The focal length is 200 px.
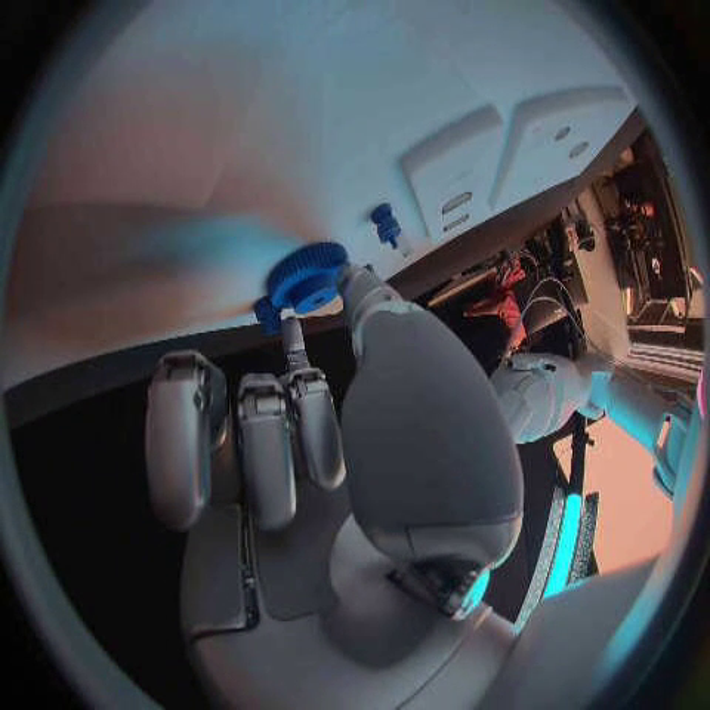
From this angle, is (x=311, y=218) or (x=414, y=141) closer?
(x=414, y=141)

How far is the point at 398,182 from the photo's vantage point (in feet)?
0.283

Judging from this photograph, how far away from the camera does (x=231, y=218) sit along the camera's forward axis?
0.206 ft

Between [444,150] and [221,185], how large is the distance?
8.9 cm

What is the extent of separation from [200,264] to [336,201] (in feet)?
0.225

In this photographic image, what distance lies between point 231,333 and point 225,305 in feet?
0.227

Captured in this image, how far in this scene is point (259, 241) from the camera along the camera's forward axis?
0.280 ft

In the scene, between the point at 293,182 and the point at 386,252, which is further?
the point at 386,252

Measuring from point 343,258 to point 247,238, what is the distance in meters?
0.064

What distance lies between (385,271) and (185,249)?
0.201 m

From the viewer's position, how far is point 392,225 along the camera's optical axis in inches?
4.10

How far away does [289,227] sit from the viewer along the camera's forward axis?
8.6 cm

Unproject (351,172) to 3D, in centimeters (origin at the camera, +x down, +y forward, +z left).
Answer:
(-6.1, 7.0, -0.1)

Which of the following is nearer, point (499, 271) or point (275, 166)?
point (275, 166)

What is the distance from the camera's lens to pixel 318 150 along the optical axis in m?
0.054

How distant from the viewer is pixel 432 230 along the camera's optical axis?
142mm

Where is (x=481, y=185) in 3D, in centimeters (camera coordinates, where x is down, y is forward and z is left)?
(-9.2, 9.9, -8.9)

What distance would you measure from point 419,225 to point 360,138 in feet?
0.340

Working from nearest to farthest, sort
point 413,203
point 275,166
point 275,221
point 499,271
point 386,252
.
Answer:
point 275,166
point 275,221
point 413,203
point 386,252
point 499,271

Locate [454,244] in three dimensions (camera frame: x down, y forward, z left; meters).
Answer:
(-0.120, 0.232, -0.141)

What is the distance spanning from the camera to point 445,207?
0.112 m

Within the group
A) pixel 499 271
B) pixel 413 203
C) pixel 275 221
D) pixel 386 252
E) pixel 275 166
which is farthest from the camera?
pixel 499 271

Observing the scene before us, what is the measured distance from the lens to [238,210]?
0.062m
